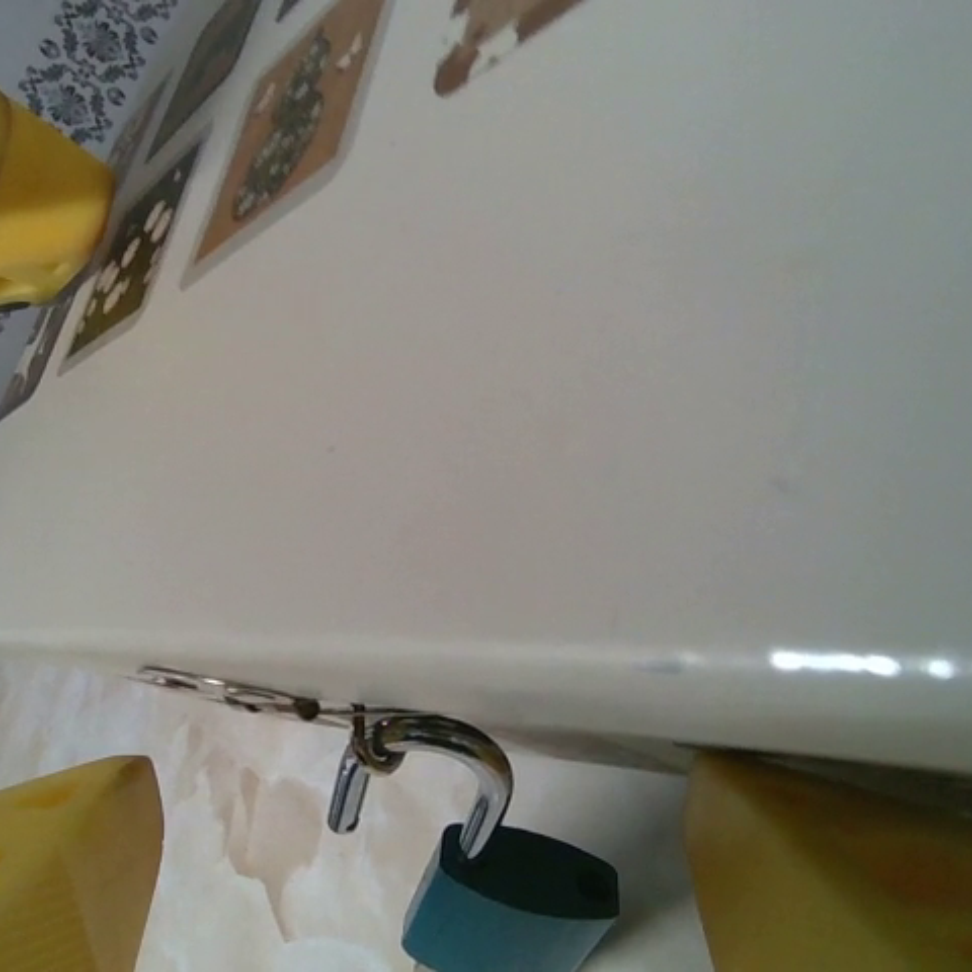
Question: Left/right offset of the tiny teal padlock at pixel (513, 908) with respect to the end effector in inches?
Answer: 0.4 to the right

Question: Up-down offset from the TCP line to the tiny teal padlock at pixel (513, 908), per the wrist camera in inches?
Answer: 0.8 down

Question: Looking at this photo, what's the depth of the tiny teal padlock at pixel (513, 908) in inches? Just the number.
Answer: 4.0

